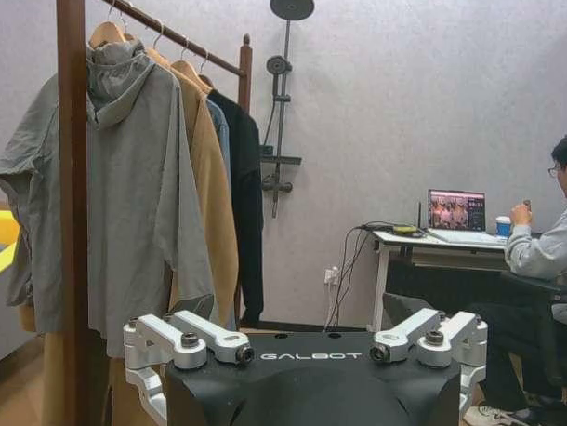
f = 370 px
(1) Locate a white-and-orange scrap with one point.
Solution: I'd need a view that shows the white-and-orange scrap, and this one doesn't.
